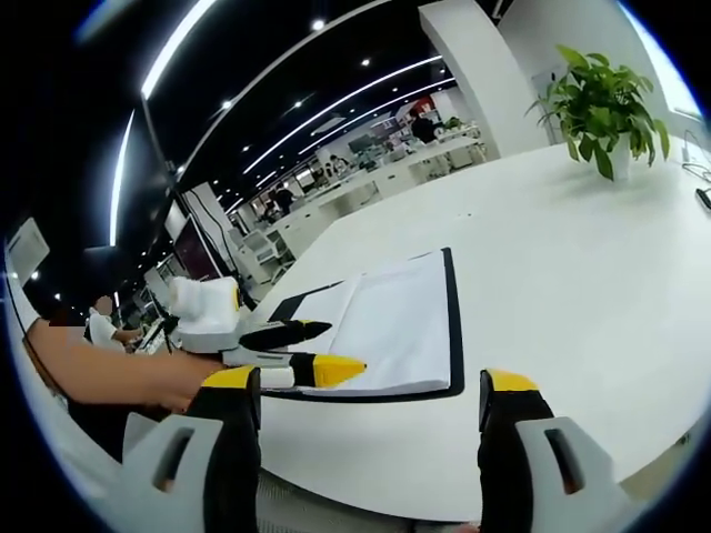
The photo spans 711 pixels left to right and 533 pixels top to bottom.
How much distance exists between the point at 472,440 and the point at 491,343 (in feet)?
0.383

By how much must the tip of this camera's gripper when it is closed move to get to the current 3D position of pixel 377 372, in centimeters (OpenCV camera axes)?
(1.1, 6.5, 14.7)

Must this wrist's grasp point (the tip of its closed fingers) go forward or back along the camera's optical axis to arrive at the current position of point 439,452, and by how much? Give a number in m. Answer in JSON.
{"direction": "forward", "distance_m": 0.036}

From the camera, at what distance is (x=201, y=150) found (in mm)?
2908

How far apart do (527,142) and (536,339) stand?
2.894m

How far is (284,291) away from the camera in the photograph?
2.405ft

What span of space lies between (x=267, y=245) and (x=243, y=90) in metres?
2.286

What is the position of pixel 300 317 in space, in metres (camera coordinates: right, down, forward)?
(-0.149, 0.107, 0.524)

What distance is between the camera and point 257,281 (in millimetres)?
3526

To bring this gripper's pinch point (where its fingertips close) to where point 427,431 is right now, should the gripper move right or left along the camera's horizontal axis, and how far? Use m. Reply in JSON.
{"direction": "right", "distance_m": 0.058}

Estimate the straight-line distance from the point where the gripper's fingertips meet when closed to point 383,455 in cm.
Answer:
13.9

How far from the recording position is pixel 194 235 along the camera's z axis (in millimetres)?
562

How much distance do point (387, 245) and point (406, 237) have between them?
5.7 centimetres

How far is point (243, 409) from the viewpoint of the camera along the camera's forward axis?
0.307ft

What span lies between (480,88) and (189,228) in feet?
9.444

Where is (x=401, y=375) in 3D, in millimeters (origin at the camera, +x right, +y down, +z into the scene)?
(42, 121, 249)

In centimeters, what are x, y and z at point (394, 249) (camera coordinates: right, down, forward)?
(7.6, -5.5, 58.6)

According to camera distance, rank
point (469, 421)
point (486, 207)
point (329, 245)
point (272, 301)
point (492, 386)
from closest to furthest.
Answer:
1. point (492, 386)
2. point (469, 421)
3. point (486, 207)
4. point (272, 301)
5. point (329, 245)

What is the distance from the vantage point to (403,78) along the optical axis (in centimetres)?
470.6

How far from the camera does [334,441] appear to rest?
22.0 centimetres

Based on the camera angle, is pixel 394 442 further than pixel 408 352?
No

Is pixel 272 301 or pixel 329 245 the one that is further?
pixel 329 245

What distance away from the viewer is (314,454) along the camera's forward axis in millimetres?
210

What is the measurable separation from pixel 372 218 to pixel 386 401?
79.9cm

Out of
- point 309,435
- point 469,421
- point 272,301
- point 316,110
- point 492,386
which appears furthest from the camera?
point 316,110

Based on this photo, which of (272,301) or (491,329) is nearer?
(491,329)

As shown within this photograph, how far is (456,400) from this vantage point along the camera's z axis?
0.663ft
